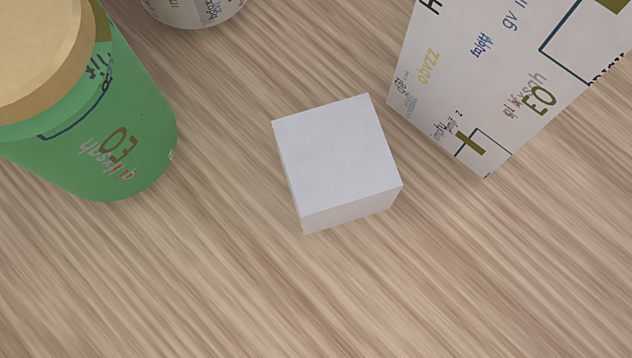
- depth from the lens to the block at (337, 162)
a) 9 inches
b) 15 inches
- a) 9 inches
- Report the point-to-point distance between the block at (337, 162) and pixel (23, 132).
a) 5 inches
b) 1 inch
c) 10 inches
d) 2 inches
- a) 5 inches
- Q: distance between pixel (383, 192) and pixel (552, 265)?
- 4 inches
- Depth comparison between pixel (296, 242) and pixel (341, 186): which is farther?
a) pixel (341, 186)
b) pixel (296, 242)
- b) pixel (296, 242)
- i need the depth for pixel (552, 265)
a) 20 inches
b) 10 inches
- b) 10 inches
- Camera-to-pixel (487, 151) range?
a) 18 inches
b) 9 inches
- b) 9 inches
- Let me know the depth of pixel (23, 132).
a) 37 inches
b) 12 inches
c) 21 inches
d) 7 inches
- d) 7 inches
